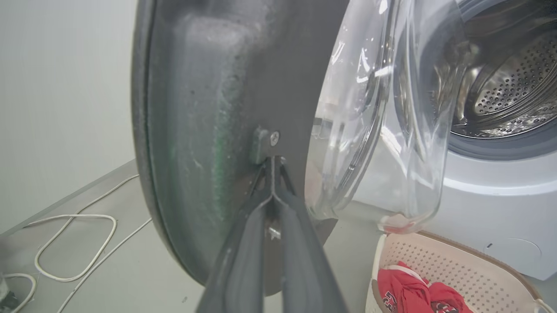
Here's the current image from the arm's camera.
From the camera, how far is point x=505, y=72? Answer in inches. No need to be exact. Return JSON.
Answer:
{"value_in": 25}
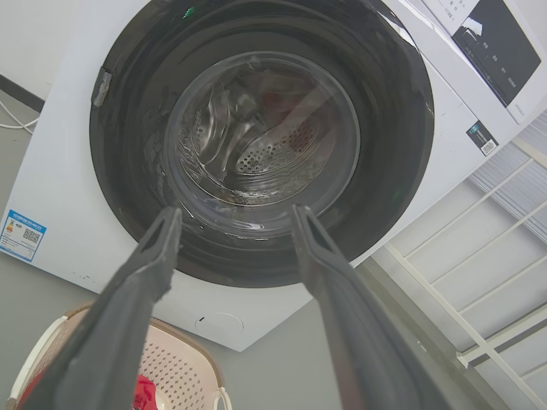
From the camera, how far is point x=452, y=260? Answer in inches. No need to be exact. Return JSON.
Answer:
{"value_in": 78}
